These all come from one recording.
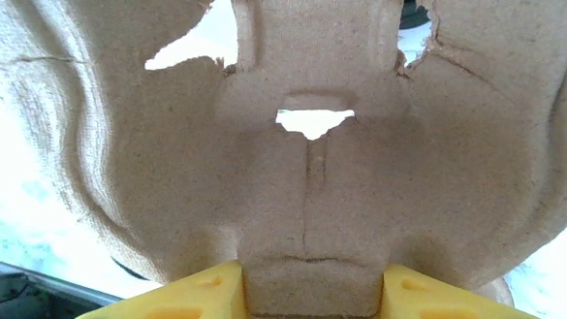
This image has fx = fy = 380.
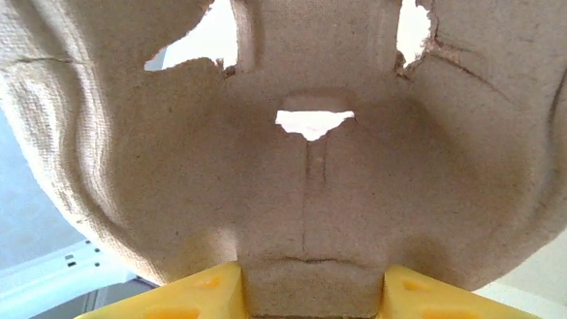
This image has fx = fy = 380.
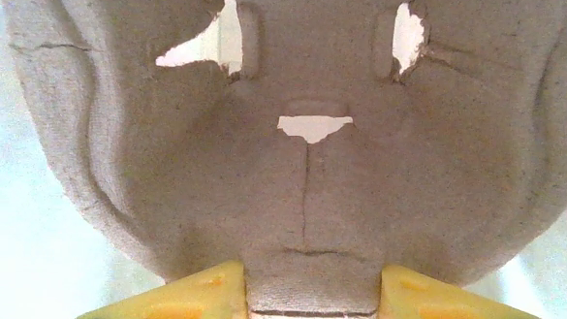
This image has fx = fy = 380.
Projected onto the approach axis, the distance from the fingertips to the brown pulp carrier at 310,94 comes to 3 cm.
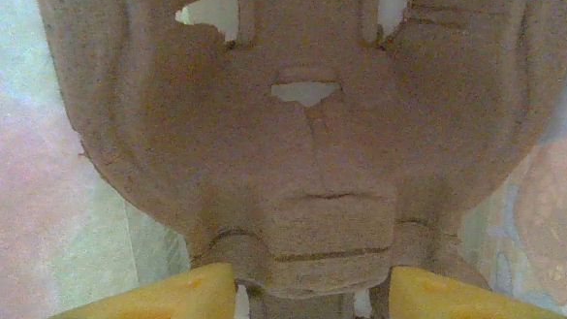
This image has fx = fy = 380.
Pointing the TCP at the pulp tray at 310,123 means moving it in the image up.
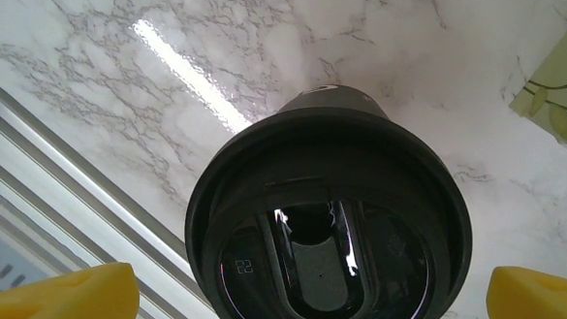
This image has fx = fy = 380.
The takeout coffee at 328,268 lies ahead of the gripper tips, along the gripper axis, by 1 cm.
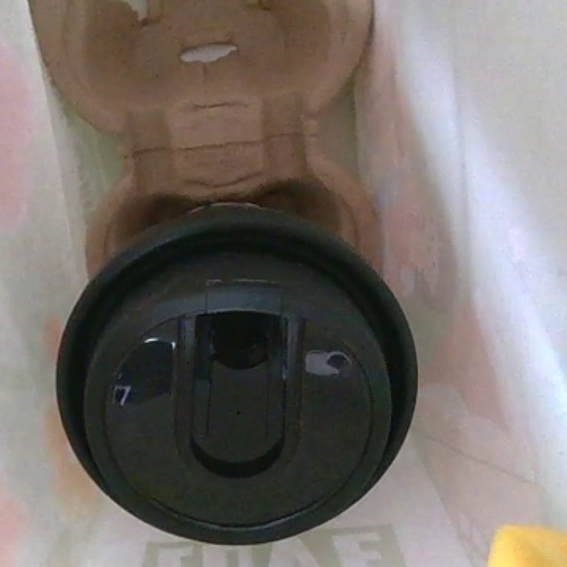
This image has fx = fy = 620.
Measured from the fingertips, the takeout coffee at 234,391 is 5 cm away.
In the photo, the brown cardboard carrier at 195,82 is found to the left of the gripper.
